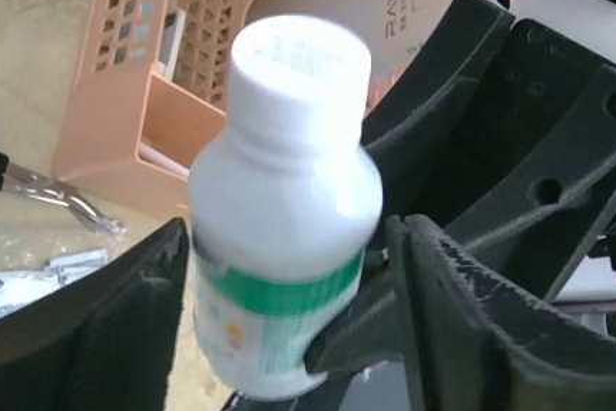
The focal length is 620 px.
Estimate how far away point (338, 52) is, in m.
0.123
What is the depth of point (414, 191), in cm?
22.6
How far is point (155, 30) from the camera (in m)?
0.425
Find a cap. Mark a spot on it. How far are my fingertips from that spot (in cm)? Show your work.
Where the fingertips would meet: at (302, 229), depth ≈ 14.8 cm
Cap: at (301, 60), depth ≈ 12.1 cm
Forward = object depth - fingertip depth = 12.1 - 14.8 = -2.7 cm
Right of the fingertips ≈ 0.1 cm
Down from the fingertips ≈ -3.7 cm
Total distance = sqrt(forward^2 + right^2 + down^2) = sqrt((-2.7)^2 + 0.1^2 + (-3.7)^2) = 4.6 cm
